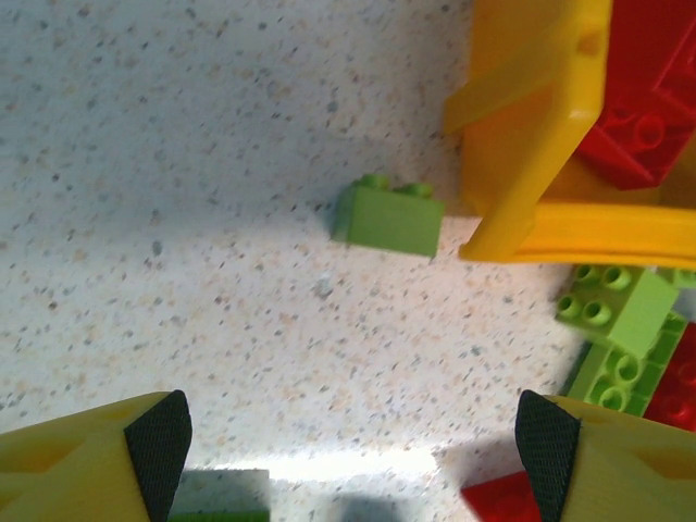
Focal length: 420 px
(1) i need the depth for the spot at pixel (686, 274)
I need it in inches.
Solution: Approx. 7.5 inches.
(2) i need the depth for the spot at pixel (574, 431)
I need it in inches.
Solution: Approx. 2.8 inches.
(3) i need the depth for the lime lego at (388, 218)
I need it in inches.
Solution: Approx. 5.5 inches.
(4) i need the depth for the spot at pixel (673, 434)
I need it in inches.
Solution: Approx. 2.7 inches.
(5) i need the depth for the spot at pixel (424, 480)
I need it in inches.
Solution: Approx. 7.2 inches.
